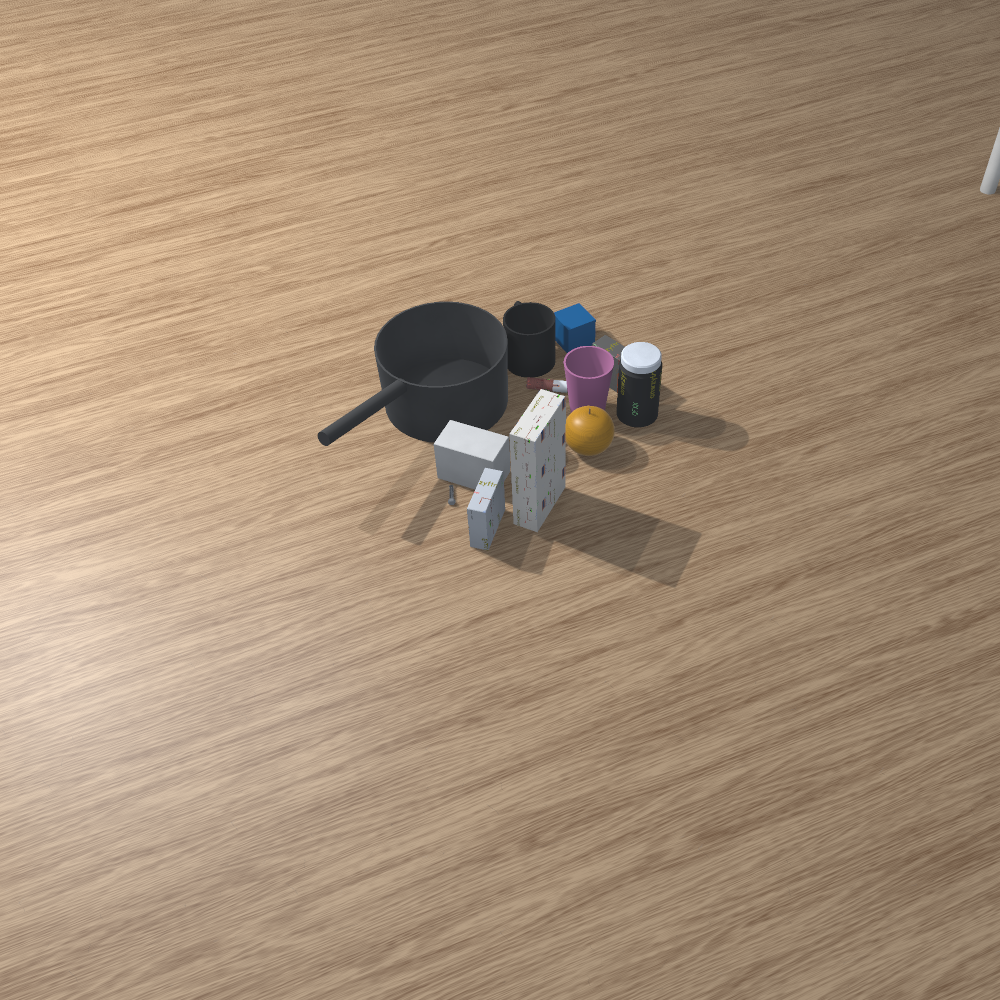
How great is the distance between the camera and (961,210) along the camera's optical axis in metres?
2.013

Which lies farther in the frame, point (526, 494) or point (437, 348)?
point (437, 348)

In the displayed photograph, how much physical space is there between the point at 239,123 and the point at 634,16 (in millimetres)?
979

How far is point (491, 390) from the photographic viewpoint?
63.80 inches

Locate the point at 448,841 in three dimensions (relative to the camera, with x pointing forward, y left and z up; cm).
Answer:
(122.8, 5.8, -38.3)

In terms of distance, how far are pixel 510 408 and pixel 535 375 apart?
8.2 centimetres

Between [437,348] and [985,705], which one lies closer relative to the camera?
[985,705]

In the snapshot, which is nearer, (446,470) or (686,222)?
(446,470)

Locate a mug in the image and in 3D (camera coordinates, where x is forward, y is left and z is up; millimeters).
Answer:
(530, 347), at (1702, -47, 237)

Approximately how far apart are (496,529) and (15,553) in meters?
0.678

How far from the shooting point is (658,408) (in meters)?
1.657

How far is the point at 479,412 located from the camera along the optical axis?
163.1 cm

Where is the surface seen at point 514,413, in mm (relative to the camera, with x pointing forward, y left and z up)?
(1694, -22, 134)

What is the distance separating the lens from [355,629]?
1430mm

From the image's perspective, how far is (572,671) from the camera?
1.373 metres

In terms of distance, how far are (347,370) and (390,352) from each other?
106 millimetres

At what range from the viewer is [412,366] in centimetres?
176.8

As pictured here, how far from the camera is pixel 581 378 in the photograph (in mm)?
1594

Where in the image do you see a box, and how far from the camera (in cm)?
(486, 509), 145.5 cm
